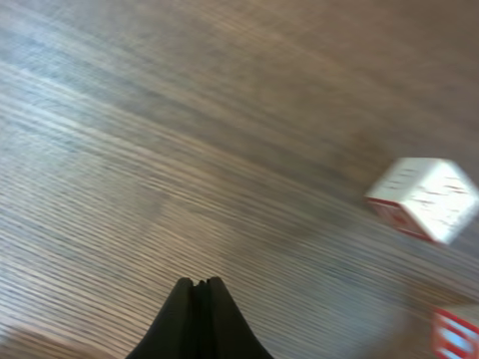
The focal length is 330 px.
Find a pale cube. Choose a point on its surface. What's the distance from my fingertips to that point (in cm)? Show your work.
Where the fingertips would meet: at (198, 295), depth ~ 9.5 cm
Pale cube: at (424, 195), depth ~ 15.2 cm
Forward = object depth - fingertip depth = 15.2 - 9.5 = 5.7 cm
Right of the fingertips ~ 10.6 cm
Down from the fingertips ~ -2.6 cm
Straight-line distance = sqrt(forward**2 + right**2 + down**2) = sqrt(5.7**2 + 10.6**2 + (-2.6)**2) = 12.3 cm
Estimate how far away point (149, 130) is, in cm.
16.5
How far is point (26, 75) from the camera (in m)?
0.157
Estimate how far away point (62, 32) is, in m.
0.157
